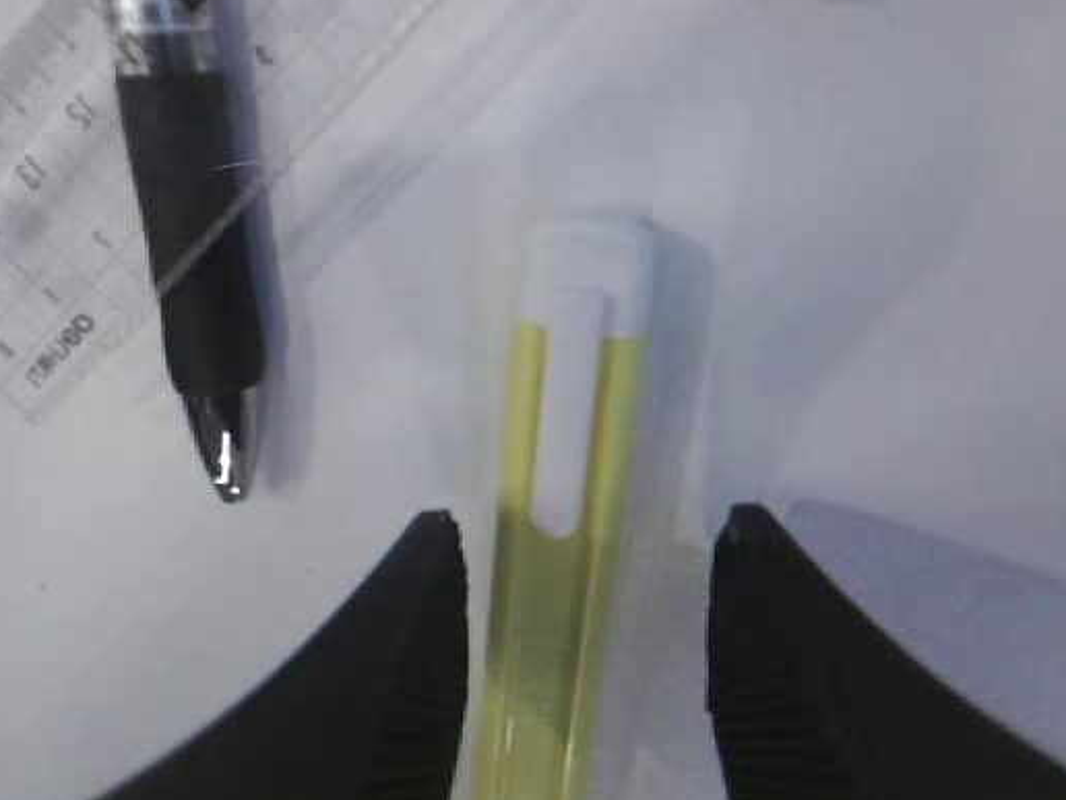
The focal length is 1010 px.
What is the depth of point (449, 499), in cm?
13.5
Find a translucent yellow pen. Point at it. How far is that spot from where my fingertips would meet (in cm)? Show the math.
Where the fingertips would meet: pixel (580, 536), depth ≈ 12.1 cm
Translucent yellow pen: pixel (554, 592), depth ≈ 12.4 cm
Ahead = object depth − fingertip depth = 12.4 − 12.1 = 0.3 cm
Right of the fingertips ≈ -0.3 cm
Down from the fingertips ≈ 0.7 cm
Total distance = √(ahead² + right² + down²) = √(0.3² + (-0.3)² + 0.7²) = 0.8 cm
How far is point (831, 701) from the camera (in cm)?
7.8
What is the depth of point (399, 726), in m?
0.083
